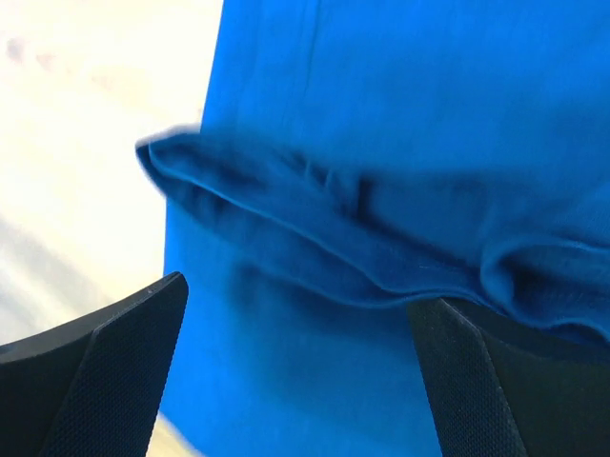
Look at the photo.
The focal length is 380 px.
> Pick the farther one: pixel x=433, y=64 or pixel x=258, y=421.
Pixel x=258, y=421 is more distant.
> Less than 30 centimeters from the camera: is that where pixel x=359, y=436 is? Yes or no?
Yes
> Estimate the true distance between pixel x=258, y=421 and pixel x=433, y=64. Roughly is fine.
Straight line: 17 centimeters.
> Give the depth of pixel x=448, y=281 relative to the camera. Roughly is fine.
I'd say 12 centimeters.
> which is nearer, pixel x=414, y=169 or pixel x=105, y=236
Pixel x=414, y=169 is the nearer one.
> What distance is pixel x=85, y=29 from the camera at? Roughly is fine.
That's 22 centimeters.
